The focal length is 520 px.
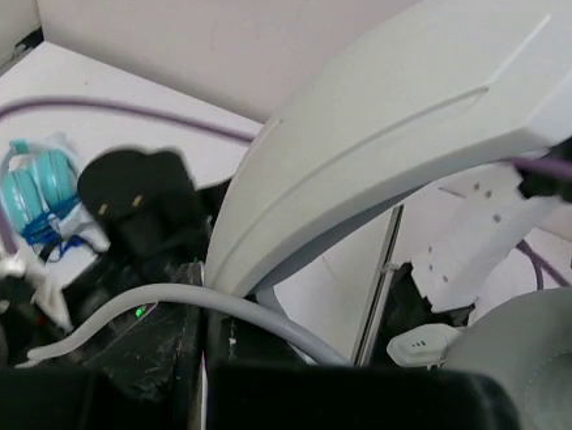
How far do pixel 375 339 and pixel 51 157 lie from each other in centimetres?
49.3

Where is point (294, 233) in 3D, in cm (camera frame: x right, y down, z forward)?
(0.1, 0.3, 9.1)

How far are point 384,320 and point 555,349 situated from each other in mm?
522

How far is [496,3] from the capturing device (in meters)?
0.087

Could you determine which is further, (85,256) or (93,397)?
(85,256)

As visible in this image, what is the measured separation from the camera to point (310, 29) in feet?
2.481

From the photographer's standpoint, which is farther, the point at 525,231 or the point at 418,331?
the point at 418,331

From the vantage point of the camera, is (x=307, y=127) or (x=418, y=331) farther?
(x=418, y=331)

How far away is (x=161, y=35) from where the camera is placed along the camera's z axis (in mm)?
854

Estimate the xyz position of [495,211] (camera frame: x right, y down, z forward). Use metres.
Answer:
(0.178, -0.003, 0.454)

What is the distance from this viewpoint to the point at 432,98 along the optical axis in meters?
0.082

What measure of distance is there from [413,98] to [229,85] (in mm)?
832

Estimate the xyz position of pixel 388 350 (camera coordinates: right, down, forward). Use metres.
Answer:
(0.127, 0.170, 0.650)

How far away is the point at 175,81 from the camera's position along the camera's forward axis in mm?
917

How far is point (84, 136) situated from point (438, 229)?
1.902 ft

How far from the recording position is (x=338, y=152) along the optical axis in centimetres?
8.8

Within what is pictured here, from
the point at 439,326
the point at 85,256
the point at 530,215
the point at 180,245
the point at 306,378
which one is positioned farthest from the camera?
the point at 85,256

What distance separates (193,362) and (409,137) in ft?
0.162

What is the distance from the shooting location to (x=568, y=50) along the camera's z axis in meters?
0.077

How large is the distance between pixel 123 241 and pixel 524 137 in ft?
0.937

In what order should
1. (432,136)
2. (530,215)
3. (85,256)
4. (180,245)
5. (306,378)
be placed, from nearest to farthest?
(306,378)
(432,136)
(180,245)
(530,215)
(85,256)

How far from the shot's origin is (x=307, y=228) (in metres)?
0.090

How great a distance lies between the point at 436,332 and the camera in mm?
564
